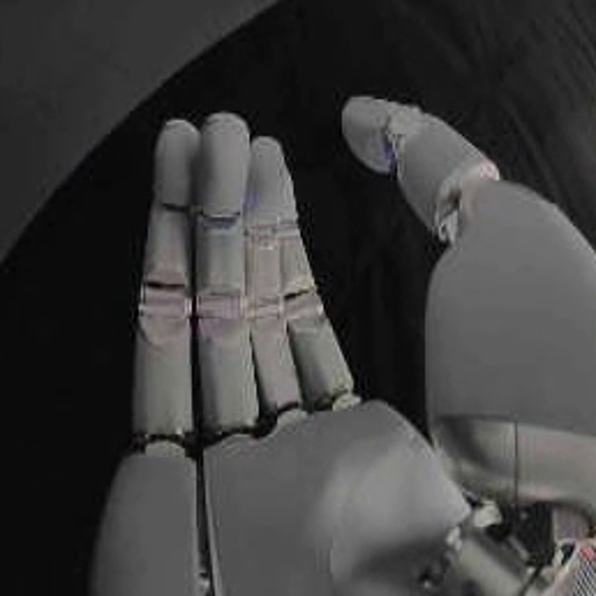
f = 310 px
Q: How far is the surface at (405,82) from where the picture was taken?
A: around 0.648 metres
Q: Depth check: is the black table @ (165,54) in front of the surface at (530,118) from the camera's point of view?
A: yes
Q: I'm trying to figure out if the surface at (167,68) or the surface at (580,142) is closer to the camera. Which?
A: the surface at (167,68)
Q: Guess how far the surface at (410,243) is from the lens.
A: around 0.624 metres
Q: What distance separates the surface at (451,112) from the camera?
A: around 0.684 metres
Q: If you stretched a string from the black table @ (165,54) straight to the surface at (518,158), how long would it be?
A: around 0.978 metres
Q: Estimate the distance between the camera and the surface at (518,158).
A: around 0.756 metres
